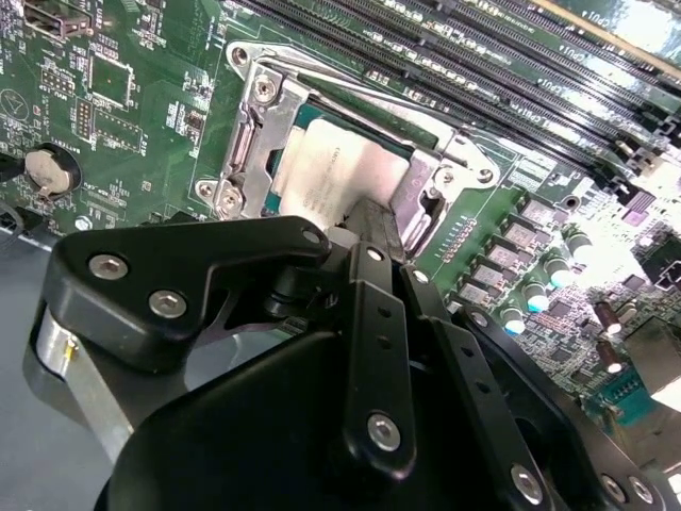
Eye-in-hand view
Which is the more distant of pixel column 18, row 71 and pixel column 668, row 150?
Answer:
pixel column 18, row 71
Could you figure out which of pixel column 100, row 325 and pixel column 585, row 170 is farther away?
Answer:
pixel column 585, row 170
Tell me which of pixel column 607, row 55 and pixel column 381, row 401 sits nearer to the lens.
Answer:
pixel column 381, row 401
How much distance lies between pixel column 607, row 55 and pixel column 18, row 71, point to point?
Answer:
21 cm
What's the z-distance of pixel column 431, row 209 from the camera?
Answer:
16 cm
